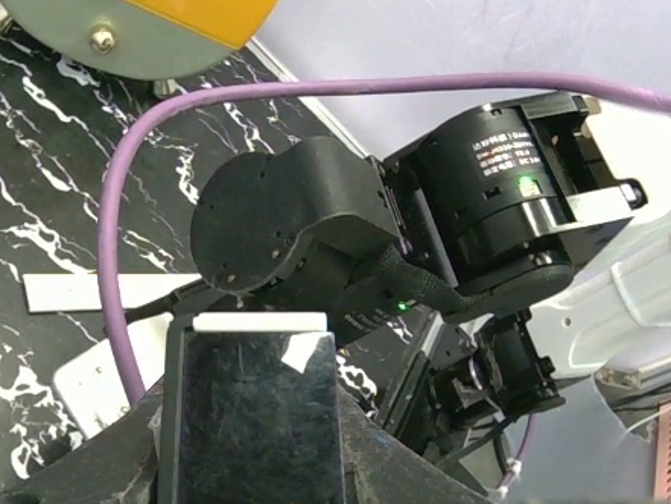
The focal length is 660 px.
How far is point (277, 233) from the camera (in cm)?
24.0
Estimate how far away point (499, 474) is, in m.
0.659
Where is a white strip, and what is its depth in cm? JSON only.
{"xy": [262, 322], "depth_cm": 9.1}
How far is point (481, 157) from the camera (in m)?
0.270
